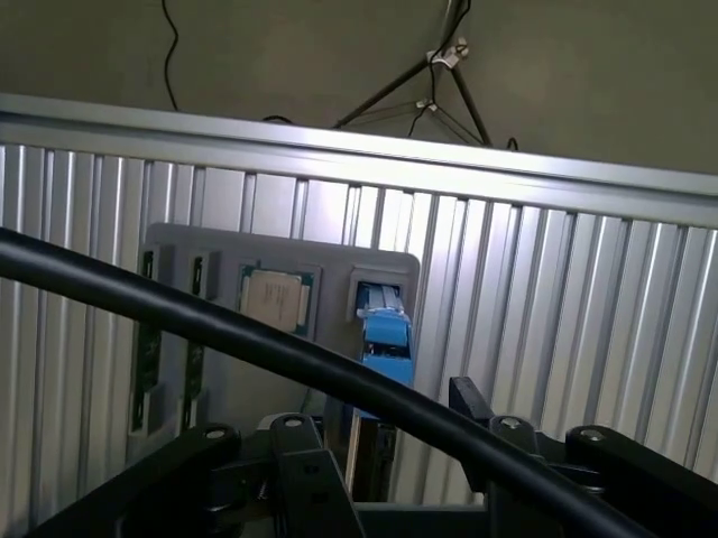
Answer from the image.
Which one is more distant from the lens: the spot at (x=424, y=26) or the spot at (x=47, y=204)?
spot at (x=424, y=26)
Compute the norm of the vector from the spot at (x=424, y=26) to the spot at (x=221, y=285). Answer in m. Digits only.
1.048
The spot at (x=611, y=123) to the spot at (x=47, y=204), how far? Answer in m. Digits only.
1.217
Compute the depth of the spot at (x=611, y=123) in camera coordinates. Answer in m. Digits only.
1.110
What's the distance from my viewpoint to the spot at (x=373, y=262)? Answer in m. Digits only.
0.323
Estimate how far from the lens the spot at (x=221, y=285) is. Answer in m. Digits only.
0.319
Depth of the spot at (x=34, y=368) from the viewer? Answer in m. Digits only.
0.357
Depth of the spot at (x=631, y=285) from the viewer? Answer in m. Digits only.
0.324
